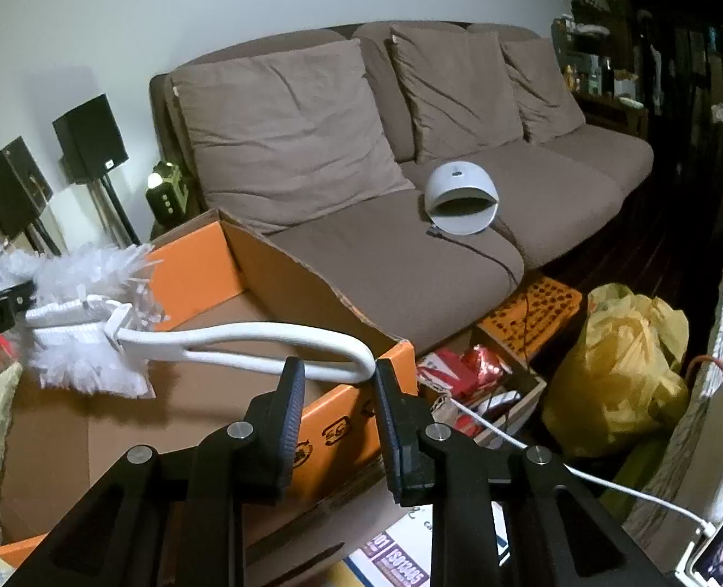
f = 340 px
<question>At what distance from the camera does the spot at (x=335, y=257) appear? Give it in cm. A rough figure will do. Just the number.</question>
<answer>67</answer>
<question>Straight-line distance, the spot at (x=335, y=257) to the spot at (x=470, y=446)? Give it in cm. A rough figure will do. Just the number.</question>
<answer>61</answer>
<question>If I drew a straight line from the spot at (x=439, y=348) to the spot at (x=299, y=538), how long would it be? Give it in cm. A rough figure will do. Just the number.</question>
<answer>63</answer>
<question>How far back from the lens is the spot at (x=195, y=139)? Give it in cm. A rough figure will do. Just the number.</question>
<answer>69</answer>
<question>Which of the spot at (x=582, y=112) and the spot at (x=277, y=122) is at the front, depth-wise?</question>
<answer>spot at (x=277, y=122)</answer>
